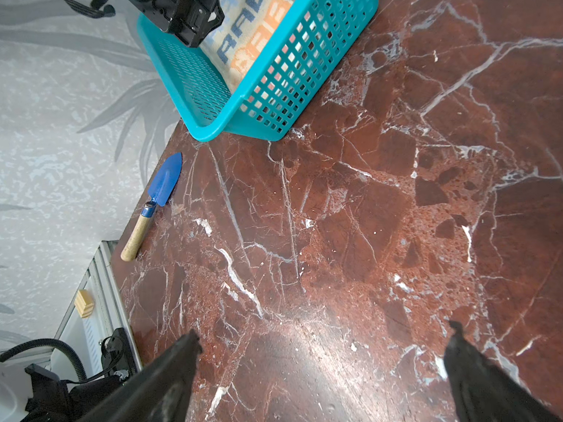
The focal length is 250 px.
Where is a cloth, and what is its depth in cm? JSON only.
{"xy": [257, 4], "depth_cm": 34.3}
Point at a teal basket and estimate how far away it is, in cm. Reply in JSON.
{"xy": [330, 14], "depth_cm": 23.2}
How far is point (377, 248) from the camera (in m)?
0.235
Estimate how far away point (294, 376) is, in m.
0.254
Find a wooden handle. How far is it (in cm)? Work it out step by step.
Location: (134, 241)
Opposite edges: (125, 261), (145, 217)
Size in pixels = sqrt((145 - 125)^2 + (261 - 217)^2) = 48 px
Physical size: about 8.6 cm
Distance = focal length * physical size / size in pixels = 250 * 8.6 / 48 = 44.8 cm
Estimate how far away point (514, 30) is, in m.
0.210
